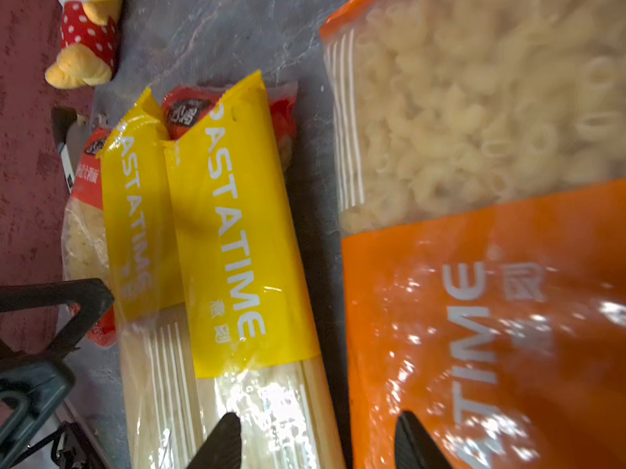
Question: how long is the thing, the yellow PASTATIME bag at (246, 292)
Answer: Maybe 5 inches.

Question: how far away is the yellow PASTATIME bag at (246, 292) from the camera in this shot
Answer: Looks like 7 inches.

